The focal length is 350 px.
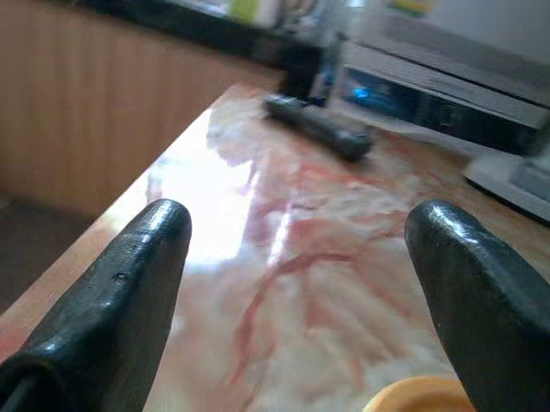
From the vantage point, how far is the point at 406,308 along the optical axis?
0.933ft

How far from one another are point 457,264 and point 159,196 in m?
0.28

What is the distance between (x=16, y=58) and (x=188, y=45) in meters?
0.50

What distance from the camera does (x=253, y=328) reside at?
225 mm

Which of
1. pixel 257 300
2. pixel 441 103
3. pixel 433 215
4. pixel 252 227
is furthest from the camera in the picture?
pixel 441 103

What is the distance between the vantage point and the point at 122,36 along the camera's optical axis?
924 millimetres

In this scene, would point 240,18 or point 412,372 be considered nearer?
point 412,372

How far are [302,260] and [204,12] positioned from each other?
833mm

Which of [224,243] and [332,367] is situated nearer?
[332,367]

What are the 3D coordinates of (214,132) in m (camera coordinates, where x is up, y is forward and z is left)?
(0.104, 0.484, 0.089)

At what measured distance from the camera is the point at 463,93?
0.84m

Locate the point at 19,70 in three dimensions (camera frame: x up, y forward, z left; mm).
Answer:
(390, 984, 740)

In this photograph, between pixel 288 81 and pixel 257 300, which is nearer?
pixel 257 300

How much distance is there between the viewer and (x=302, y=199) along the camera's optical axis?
393mm

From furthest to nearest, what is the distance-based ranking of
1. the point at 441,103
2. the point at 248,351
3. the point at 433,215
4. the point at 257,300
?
the point at 441,103
the point at 257,300
the point at 248,351
the point at 433,215

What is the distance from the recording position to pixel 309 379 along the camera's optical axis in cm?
20.5

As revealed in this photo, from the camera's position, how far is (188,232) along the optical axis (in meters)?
0.10

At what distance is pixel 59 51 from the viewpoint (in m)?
0.95

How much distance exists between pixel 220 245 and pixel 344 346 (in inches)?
4.81

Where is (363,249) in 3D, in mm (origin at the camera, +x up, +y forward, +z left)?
(-42, 341, -84)

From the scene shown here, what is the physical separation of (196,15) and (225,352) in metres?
0.92

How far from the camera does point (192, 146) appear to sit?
1.396 feet

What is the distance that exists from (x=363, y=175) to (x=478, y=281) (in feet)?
1.47
